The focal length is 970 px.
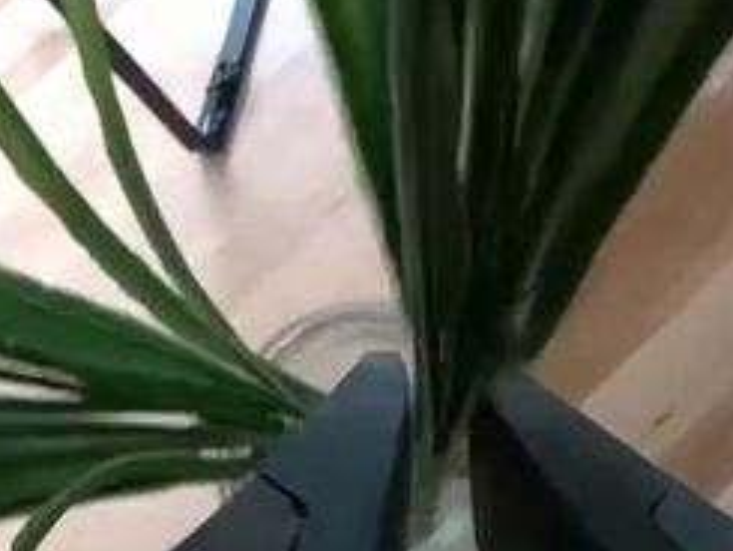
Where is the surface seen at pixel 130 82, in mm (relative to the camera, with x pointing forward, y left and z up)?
(362, 89, 73)

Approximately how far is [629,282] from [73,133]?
0.235 m

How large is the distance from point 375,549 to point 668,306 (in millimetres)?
239

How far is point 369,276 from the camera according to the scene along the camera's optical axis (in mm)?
326

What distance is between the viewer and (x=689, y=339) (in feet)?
0.926

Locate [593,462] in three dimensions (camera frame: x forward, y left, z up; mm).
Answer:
(79, -18, -15)

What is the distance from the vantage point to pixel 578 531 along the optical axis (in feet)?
0.235

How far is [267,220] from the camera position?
0.350m

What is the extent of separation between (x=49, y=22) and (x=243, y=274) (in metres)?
0.177

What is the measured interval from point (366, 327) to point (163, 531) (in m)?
0.092

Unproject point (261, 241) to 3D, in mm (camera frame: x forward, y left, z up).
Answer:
(347, 37, 13)

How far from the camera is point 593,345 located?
11.48 inches

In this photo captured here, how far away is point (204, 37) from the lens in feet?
1.299

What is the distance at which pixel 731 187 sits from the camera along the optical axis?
0.974 feet

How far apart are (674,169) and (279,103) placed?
14.9 centimetres

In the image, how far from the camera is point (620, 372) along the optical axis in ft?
0.936

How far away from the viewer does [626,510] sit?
71 mm
